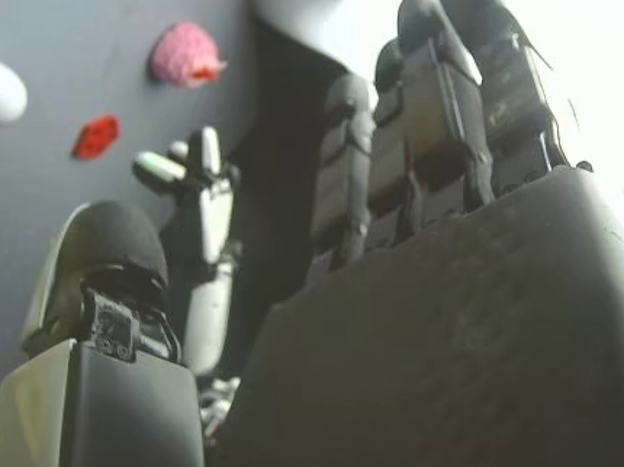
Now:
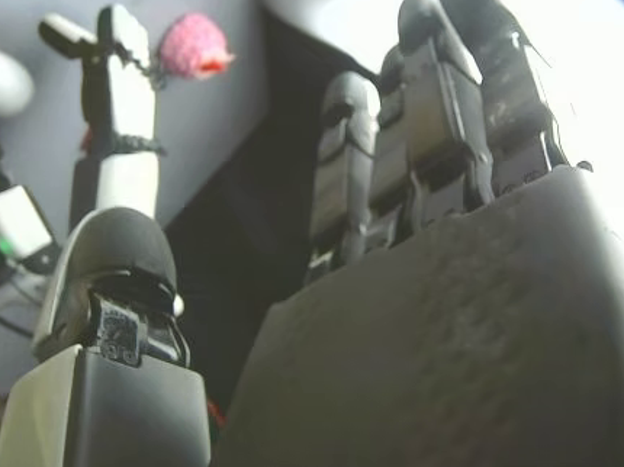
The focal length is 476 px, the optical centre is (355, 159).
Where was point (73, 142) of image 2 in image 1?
[65, 149]
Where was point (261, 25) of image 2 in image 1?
[253, 33]
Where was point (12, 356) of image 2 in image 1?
[1, 364]
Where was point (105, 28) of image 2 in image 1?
moved
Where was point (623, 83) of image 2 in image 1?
[608, 91]
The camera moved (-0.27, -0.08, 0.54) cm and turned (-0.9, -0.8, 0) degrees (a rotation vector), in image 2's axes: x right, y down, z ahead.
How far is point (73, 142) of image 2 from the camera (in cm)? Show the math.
Match in image 1: (65, 149)
Lens distortion: small
Without the rotation = (65, 149) rotated by (0.9, 0.8, 0) degrees = (74, 142)
Shift in x = 74 - 73 = 1 px, too small to triangulate
Estimated depth ≈ 46.9 cm
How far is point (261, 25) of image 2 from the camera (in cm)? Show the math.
Match in image 1: (253, 33)
Lens distortion: small
Without the rotation = (253, 33) rotated by (0.9, 0.8, 0) degrees = (260, 25)
Shift in x = 260 - 261 = -1 px, too small to triangulate
Estimated depth ≈ 66.7 cm
